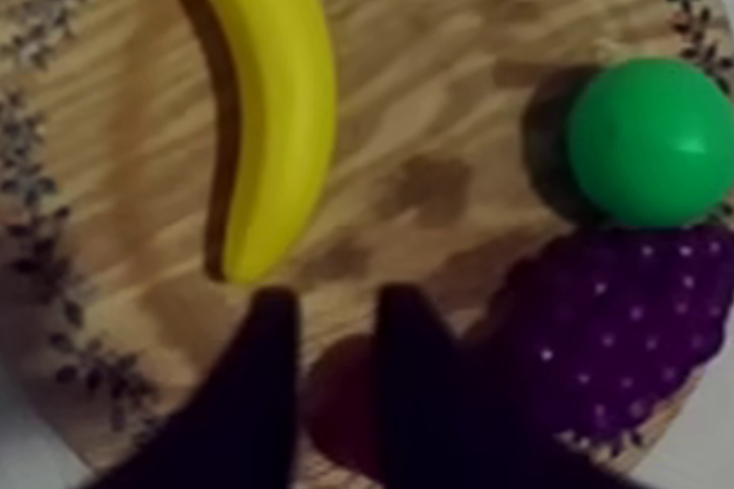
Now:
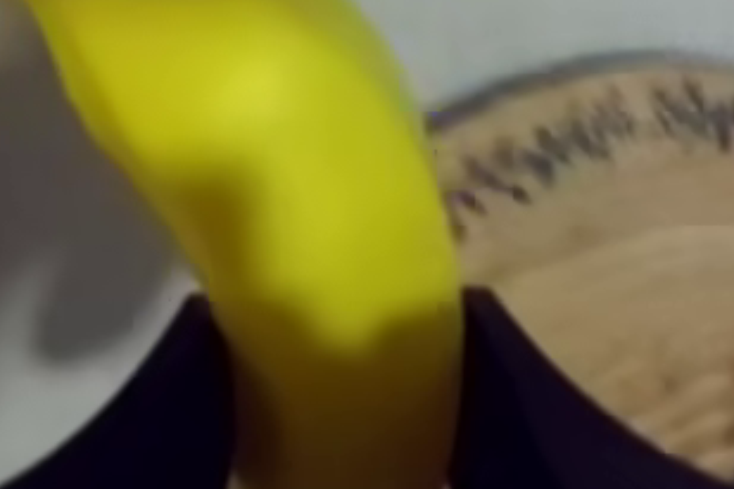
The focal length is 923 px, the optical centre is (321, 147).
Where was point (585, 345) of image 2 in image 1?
out of view
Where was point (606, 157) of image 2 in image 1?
out of view
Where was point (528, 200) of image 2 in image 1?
out of view
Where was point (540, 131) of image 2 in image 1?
out of view
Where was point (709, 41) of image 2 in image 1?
out of view
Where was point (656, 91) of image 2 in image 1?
out of view
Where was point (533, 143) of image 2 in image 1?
out of view
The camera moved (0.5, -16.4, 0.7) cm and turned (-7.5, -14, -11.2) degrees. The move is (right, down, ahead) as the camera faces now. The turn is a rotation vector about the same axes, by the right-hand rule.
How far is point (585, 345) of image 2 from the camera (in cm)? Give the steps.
Same point in image 1: out of view, so can't triangulate
Estimated depth: about 31.3 cm
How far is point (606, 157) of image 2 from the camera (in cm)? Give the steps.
Same point in image 1: out of view, so can't triangulate
Estimated depth: about 29.4 cm
